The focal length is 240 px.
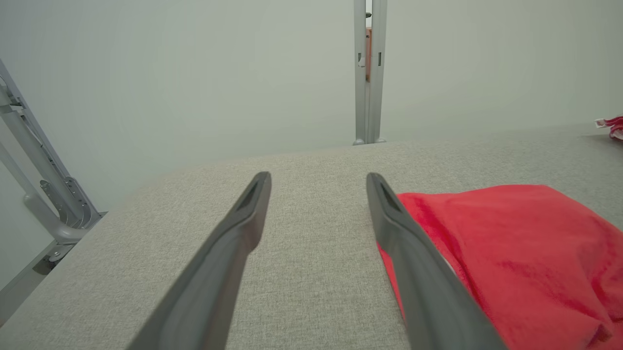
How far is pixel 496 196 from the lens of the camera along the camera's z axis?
0.251m

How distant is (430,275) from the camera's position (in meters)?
0.062

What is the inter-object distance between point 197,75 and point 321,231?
0.618m

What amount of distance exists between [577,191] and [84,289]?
58.1 cm

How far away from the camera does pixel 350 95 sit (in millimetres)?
721

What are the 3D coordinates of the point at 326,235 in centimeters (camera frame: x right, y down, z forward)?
(1.6, 7.5, 26.2)

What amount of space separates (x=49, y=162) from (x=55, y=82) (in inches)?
10.90

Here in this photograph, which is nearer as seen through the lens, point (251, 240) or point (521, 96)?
point (251, 240)

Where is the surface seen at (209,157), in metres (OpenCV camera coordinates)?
(-0.341, -0.033, 0.791)

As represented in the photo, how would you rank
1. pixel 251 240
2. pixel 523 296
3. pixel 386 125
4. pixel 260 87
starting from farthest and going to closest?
1. pixel 386 125
2. pixel 260 87
3. pixel 523 296
4. pixel 251 240

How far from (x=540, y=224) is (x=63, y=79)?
1056mm

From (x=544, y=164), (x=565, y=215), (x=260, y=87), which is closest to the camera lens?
(x=565, y=215)

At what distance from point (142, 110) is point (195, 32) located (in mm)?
286

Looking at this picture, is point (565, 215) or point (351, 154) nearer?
point (565, 215)

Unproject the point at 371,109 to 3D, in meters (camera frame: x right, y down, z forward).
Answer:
(0.187, -0.183, 0.739)

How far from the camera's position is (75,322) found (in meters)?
0.208

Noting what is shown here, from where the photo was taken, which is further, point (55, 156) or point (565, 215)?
point (55, 156)

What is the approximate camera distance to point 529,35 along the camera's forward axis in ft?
2.107

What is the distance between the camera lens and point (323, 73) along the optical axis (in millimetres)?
686

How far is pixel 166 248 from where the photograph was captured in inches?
10.88

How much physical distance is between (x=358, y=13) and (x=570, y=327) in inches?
27.45

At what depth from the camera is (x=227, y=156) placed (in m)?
0.791

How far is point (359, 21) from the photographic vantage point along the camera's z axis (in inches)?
24.59
